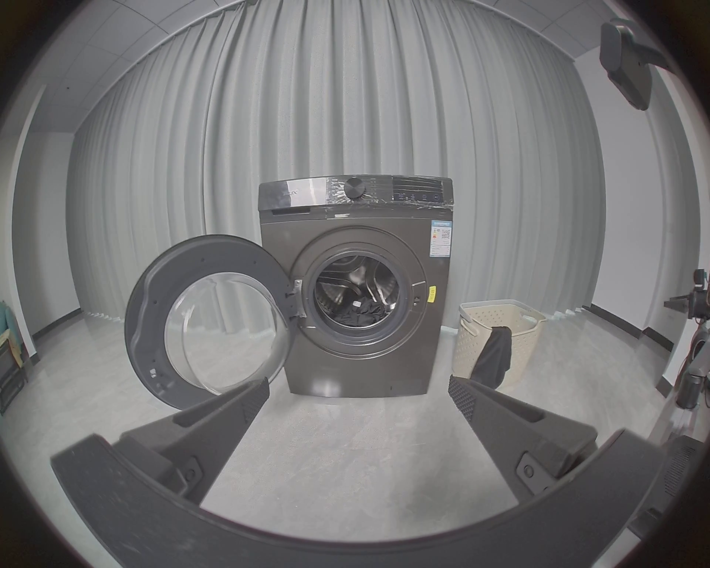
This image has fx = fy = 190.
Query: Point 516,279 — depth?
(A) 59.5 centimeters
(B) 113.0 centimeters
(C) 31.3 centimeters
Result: B
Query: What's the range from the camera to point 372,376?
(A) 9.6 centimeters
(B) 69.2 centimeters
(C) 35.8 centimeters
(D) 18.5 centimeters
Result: B
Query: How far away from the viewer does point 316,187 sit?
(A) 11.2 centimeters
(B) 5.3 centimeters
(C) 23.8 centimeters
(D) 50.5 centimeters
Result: D
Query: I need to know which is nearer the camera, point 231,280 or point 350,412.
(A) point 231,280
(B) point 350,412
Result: A
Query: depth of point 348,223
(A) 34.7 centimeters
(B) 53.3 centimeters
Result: B
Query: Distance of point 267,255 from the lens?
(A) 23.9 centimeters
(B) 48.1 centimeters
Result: B
